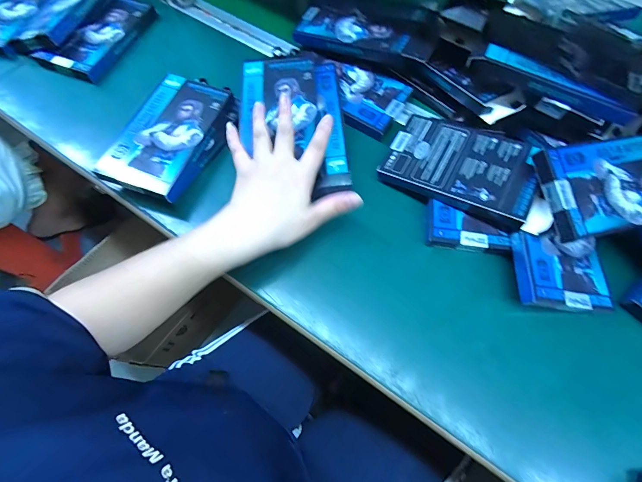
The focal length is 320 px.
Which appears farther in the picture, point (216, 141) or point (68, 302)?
point (216, 141)

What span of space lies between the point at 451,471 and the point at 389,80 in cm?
56.1

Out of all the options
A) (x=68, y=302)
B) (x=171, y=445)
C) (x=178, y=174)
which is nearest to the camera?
(x=171, y=445)

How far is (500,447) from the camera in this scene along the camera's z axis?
29.0cm

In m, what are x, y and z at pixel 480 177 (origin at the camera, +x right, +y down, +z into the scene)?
(0.176, -0.070, 0.353)

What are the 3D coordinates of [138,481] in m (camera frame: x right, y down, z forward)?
(-0.106, 0.140, 0.187)

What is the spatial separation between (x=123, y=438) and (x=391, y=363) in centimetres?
22.7

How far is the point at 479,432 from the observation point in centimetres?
29.4

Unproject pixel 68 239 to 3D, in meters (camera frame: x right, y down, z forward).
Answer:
(-0.790, -0.003, 1.006)

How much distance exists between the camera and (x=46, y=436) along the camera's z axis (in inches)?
7.00

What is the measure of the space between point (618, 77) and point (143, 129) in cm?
53.5

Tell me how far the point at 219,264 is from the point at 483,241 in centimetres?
28.1

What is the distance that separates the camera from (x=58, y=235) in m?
0.967

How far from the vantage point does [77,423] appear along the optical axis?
0.196m

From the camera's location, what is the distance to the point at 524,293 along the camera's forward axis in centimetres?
31.9

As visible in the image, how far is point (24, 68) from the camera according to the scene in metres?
0.479

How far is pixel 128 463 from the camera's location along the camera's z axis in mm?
191

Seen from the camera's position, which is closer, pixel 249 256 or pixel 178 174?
pixel 249 256

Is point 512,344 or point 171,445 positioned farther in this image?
point 512,344

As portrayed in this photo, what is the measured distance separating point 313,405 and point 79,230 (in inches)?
36.59

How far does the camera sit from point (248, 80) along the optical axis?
0.406m

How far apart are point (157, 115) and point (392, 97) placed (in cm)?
30.3

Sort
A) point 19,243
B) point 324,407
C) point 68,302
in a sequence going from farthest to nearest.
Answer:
point 19,243 → point 324,407 → point 68,302
